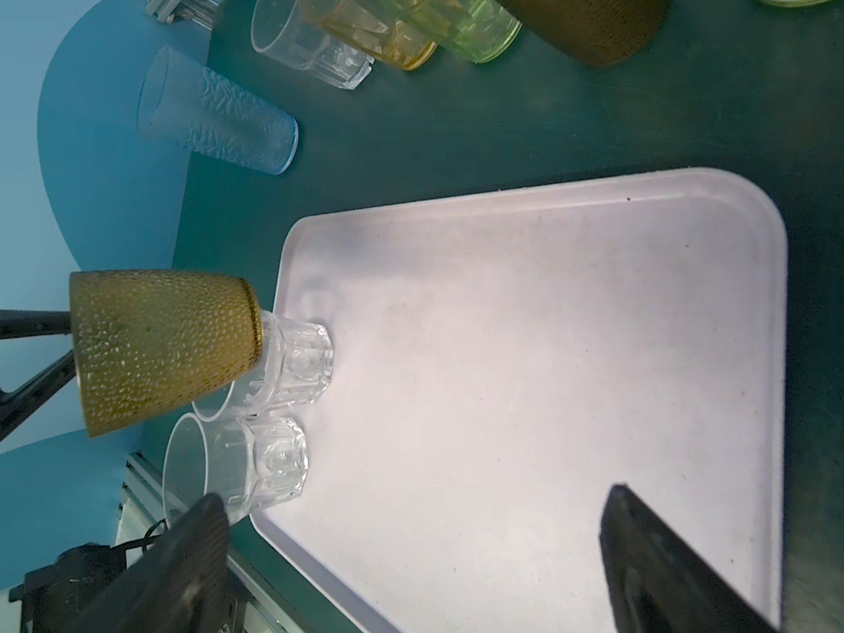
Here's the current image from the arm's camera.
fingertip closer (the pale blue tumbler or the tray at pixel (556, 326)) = the tray
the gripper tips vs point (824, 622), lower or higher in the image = higher
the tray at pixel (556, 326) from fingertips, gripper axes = 8.7 cm right, 4.6 cm down and 13.5 cm forward
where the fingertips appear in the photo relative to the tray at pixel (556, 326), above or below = below
